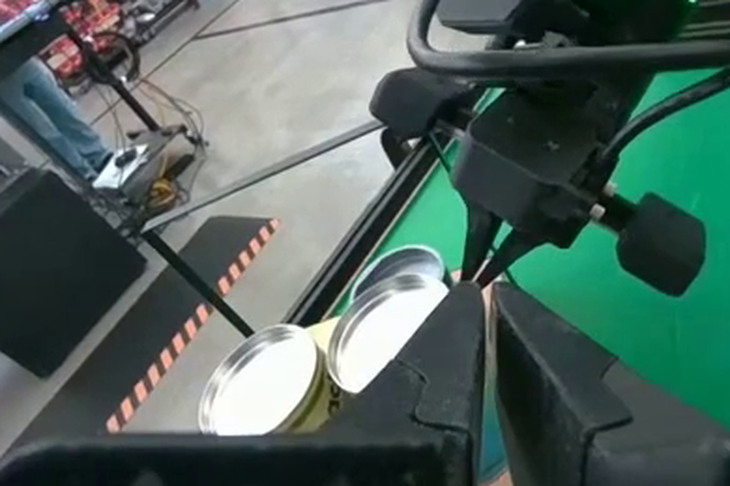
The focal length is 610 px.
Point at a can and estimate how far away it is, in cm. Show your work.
Position in the image: (394, 307)
Opposite edges: (333, 379), (419, 275)
Span in the image = sqrt((419 - 333)^2 + (379 - 275)^2) = 135 px
Actual span: about 6.5 cm
Depth = focal length * actual span / span in the image = 610 * 6.5 / 135 = 29.4 cm
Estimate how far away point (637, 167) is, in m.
0.500
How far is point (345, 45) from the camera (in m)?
3.491
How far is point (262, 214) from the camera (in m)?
2.545
